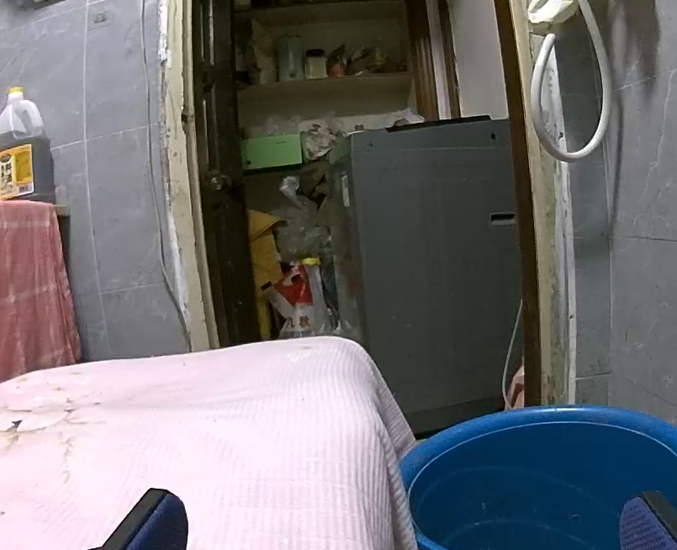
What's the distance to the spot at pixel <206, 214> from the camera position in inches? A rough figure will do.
41 inches from the camera.

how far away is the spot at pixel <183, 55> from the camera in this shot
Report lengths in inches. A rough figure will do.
About 36 inches.

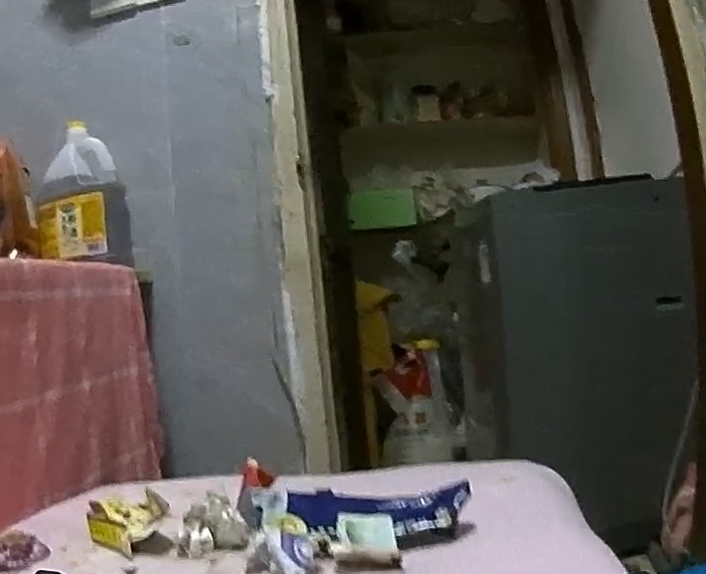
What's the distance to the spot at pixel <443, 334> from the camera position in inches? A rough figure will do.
75 inches from the camera.

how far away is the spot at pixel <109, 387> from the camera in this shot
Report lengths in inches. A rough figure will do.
About 28 inches.

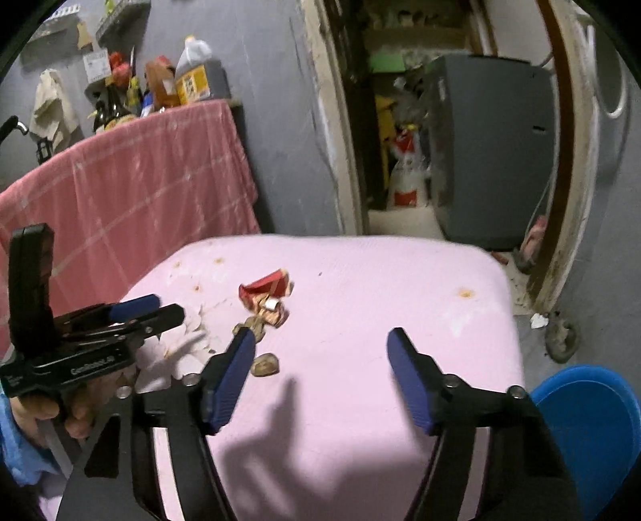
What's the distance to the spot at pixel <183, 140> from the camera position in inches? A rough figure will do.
15 inches from the camera.

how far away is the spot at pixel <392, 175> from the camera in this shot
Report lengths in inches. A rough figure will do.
About 55 inches.

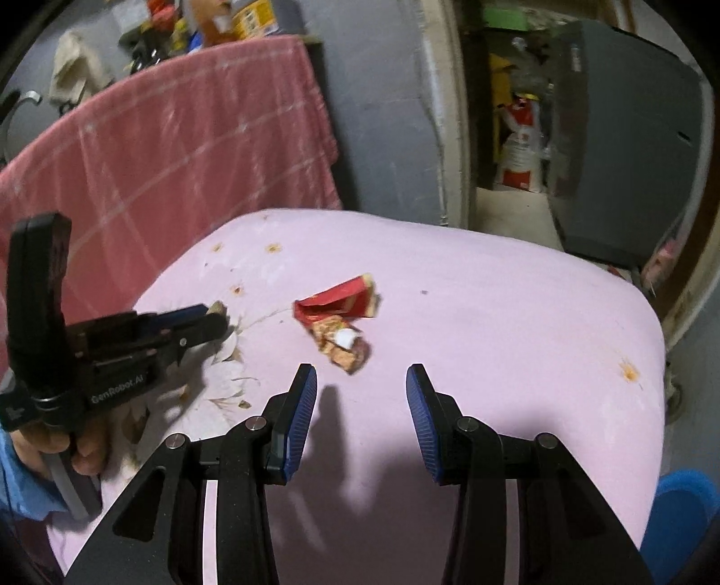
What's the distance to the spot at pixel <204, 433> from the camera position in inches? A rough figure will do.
5 inches from the camera.

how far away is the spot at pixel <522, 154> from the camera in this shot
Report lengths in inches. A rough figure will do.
About 41 inches.

